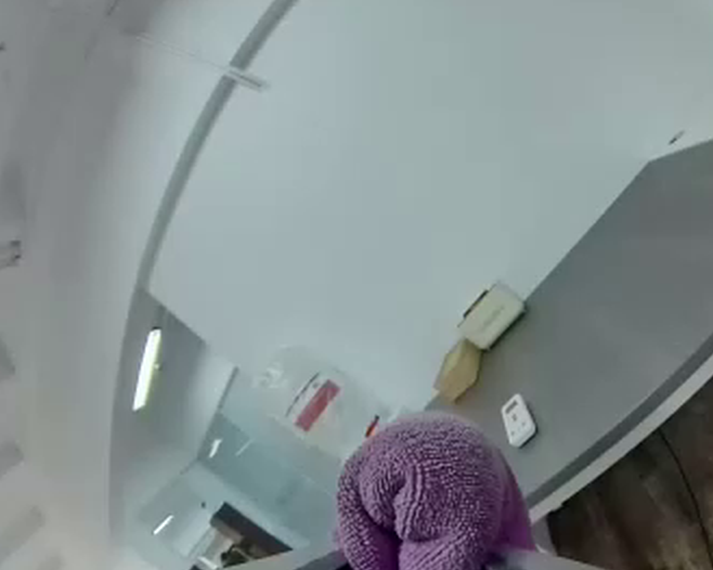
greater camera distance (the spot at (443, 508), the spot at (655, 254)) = The spot at (655, 254)
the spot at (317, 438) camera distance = 0.989 m
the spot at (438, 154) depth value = 1.043 m
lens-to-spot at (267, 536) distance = 1.697 m
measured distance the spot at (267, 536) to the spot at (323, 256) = 1.830 m
